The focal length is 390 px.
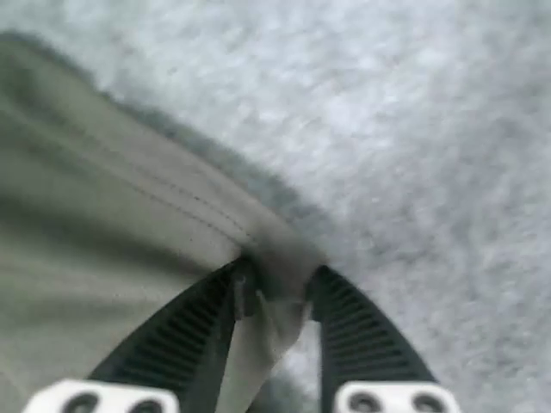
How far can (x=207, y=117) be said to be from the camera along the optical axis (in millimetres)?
112

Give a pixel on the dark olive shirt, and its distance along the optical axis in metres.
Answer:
(111,233), 0.127 metres

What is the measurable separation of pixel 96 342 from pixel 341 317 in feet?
0.288

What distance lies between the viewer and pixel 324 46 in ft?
0.347

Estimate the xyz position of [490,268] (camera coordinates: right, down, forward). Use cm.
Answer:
(6.8, 2.0, 12.8)

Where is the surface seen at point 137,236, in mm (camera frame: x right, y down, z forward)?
(-48, 10, 128)

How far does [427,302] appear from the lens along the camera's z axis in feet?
0.433

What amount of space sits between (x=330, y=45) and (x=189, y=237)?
7.4 centimetres

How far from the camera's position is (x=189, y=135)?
0.386ft

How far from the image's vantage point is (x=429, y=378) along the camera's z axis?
82 millimetres

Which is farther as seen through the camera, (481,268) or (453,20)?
(481,268)

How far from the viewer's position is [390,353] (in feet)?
0.293

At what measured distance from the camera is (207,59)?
0.107 m

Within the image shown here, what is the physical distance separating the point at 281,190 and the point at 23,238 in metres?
0.082

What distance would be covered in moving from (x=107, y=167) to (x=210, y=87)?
4.2 cm

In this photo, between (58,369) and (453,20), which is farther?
(58,369)

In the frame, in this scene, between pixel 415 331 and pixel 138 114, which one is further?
pixel 415 331

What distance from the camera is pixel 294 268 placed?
130 mm
